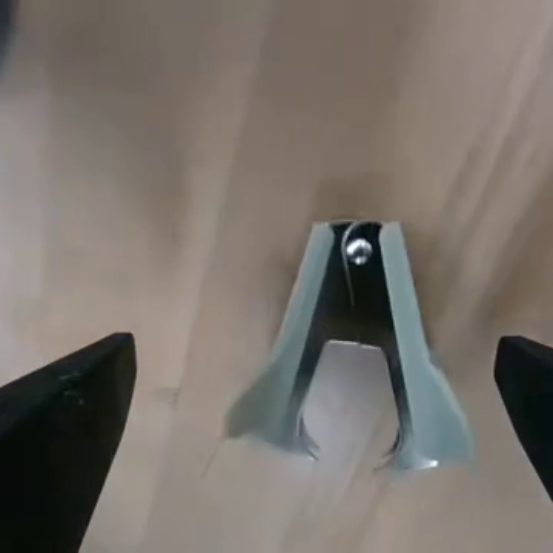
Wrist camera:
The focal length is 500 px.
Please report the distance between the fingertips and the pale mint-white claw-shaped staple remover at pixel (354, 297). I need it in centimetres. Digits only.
1.7

